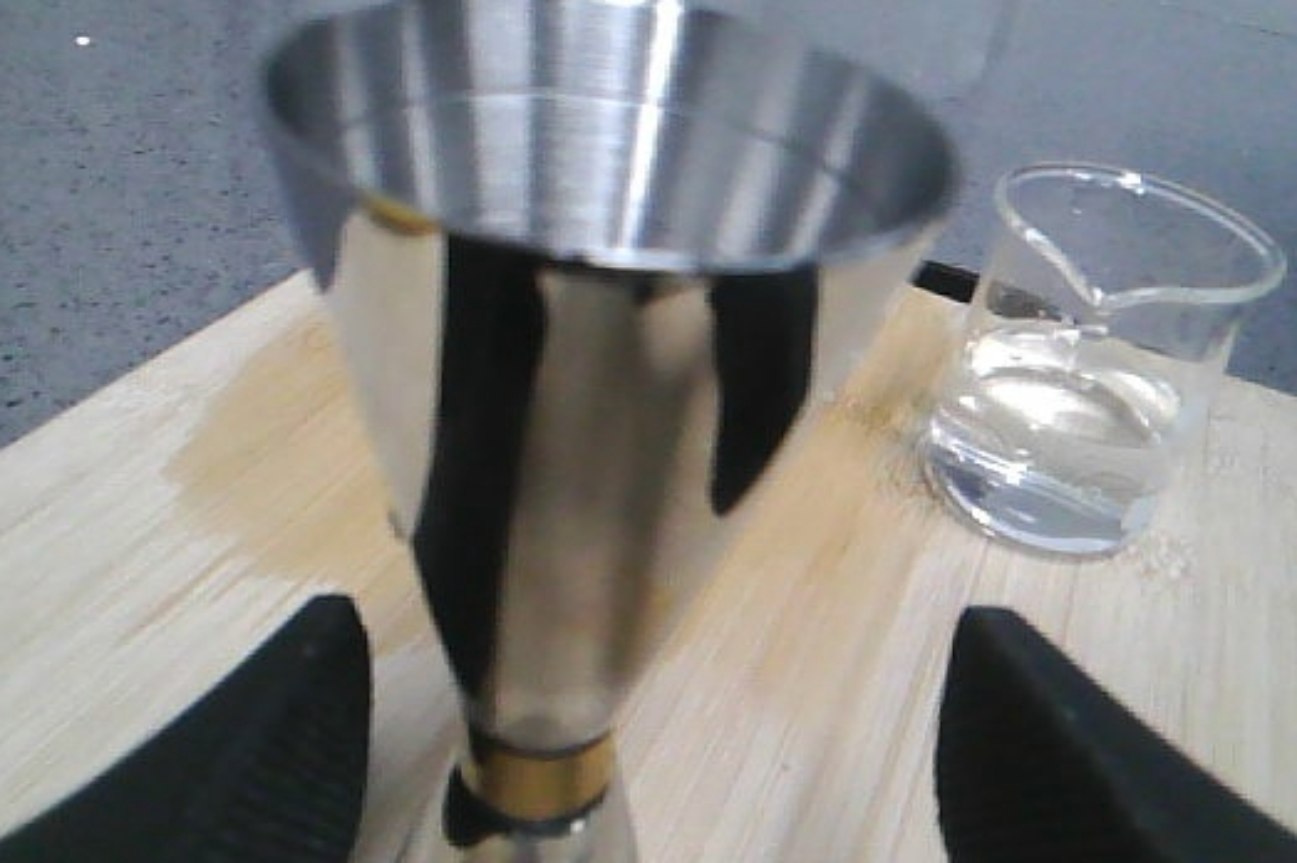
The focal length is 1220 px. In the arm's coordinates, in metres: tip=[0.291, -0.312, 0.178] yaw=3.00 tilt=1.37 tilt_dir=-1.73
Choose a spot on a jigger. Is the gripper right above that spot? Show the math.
Jigger: at (606, 224)
Going straight down, the gripper lands at: (661, 683)
Gap right in the image ≈ -0.010 m
Gap up in the image ≈ 0.004 m
Image right, in the arm's axes = (cos(yaw), sin(yaw)) = (cos(3.00), sin(3.00)) = (-0.990, 0.141)
Image up, in the arm's axes = (-sin(yaw), cos(yaw)) = (-0.141, -0.990)
Move = gap right · image right + gap up · image up = -0.010 · (-0.990, 0.141) + 0.004 · (-0.141, -0.990) = (0.009, -0.005) m
Goal = tip + move = (0.291, -0.312) + (0.009, -0.005) = (0.300, -0.317) m
Length of the move = √(0.009² + (-0.005)²) = 0.010 m
Lined up (within 0.02 m)? 0.010 < 0.02, so yes
